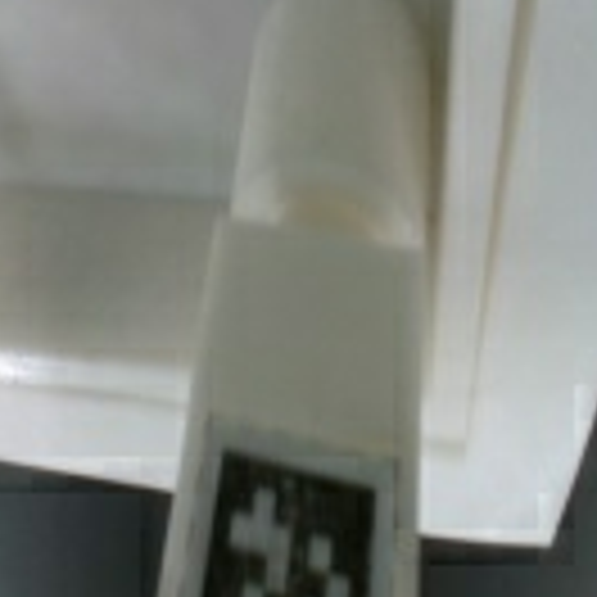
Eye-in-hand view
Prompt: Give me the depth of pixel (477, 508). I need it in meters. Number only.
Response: 0.147

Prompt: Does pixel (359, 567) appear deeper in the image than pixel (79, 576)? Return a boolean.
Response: false

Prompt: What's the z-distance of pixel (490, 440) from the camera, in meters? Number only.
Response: 0.136

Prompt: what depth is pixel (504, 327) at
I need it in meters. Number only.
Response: 0.120

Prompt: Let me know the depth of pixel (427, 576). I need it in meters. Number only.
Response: 0.231

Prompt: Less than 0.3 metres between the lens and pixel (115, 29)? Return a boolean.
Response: true

